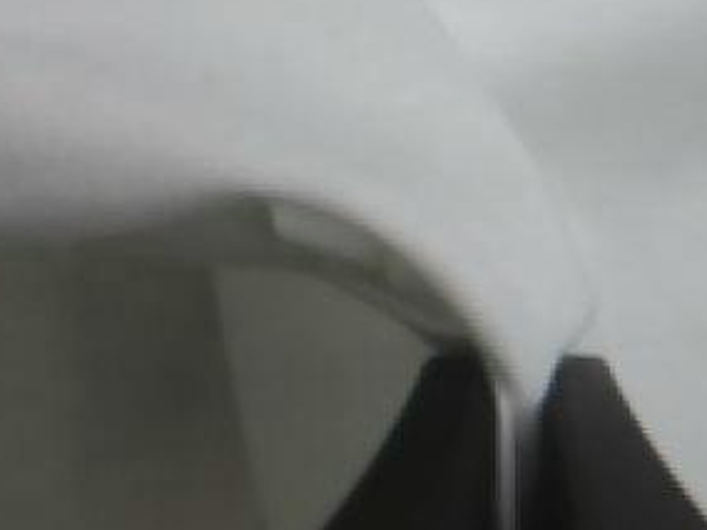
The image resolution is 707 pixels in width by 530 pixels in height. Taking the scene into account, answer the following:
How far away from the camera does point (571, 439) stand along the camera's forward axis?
3.85 inches

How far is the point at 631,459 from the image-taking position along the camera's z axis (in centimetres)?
9.5

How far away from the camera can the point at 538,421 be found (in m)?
0.105

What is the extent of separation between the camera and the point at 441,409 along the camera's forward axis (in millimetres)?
105

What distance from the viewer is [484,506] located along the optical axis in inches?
3.72

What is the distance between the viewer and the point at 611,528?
0.086m

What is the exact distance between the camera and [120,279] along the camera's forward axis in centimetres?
20.1
